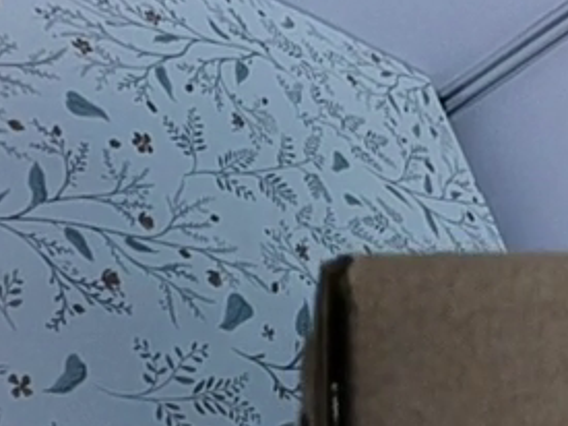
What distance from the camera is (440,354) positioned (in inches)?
2.27

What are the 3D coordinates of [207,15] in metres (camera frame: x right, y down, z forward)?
(-0.067, -0.170, 0.590)

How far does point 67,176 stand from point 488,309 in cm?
36.6

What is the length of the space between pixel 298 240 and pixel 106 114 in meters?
0.169

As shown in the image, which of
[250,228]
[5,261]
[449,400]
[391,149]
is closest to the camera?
[449,400]

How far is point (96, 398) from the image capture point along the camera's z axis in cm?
33.5

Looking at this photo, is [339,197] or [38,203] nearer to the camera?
[38,203]

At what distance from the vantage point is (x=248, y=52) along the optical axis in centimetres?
60.7

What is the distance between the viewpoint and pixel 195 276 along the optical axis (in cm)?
42.8

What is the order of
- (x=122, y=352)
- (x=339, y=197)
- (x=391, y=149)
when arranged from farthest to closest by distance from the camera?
1. (x=391, y=149)
2. (x=339, y=197)
3. (x=122, y=352)

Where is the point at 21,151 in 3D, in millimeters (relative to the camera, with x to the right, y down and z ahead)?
(-148, -35, 380)

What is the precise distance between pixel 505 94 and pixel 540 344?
2.968 ft

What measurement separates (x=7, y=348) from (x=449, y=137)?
649 mm

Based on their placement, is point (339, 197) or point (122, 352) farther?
point (339, 197)

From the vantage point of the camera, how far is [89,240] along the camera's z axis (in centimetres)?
38.3

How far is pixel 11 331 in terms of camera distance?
321 millimetres

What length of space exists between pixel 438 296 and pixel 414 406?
0.034 feet

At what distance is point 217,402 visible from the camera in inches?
15.29

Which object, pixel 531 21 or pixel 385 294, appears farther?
pixel 531 21

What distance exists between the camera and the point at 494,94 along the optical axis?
2.991ft

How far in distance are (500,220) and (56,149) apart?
2.064 ft

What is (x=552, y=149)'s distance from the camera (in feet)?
2.750

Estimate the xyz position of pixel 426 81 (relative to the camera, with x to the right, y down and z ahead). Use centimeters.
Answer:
(18.3, -17.1, 89.0)
